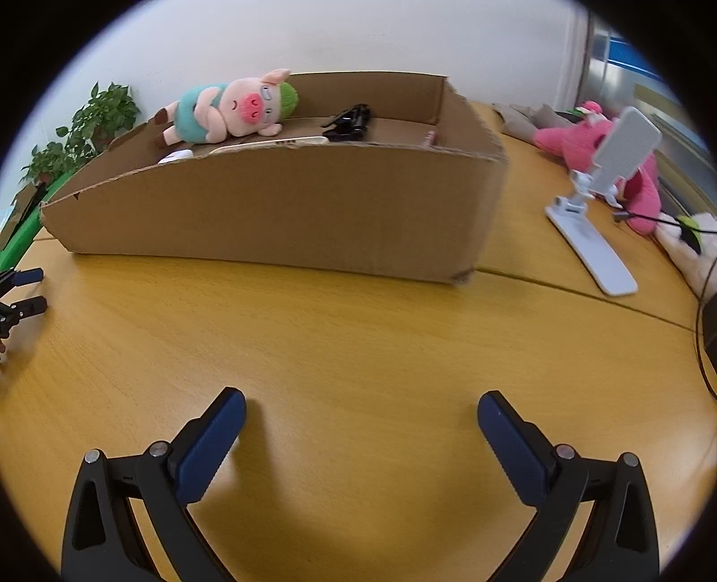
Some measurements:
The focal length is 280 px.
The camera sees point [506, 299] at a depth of 5.8 inches.
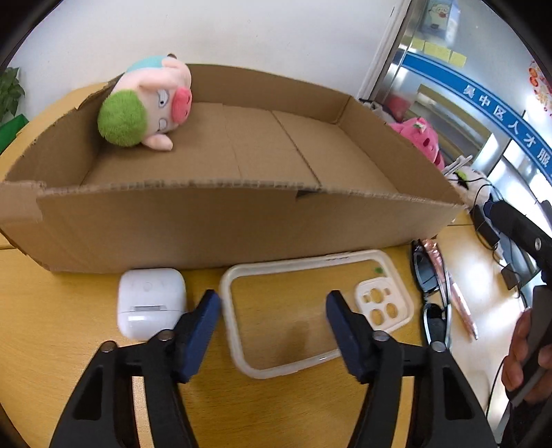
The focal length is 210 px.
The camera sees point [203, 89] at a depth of 11.6 inches.
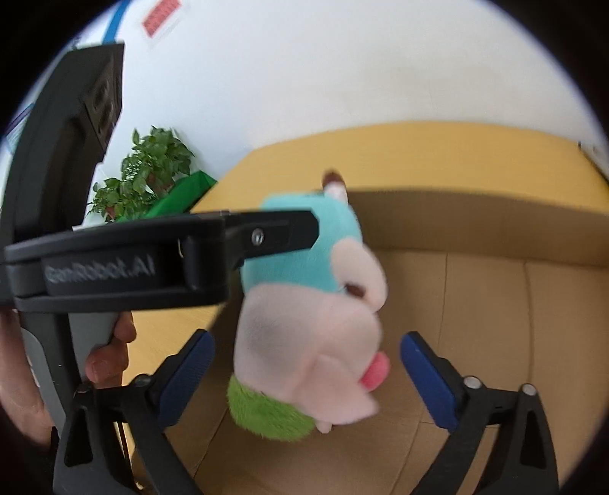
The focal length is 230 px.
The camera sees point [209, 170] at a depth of 41.1 inches.
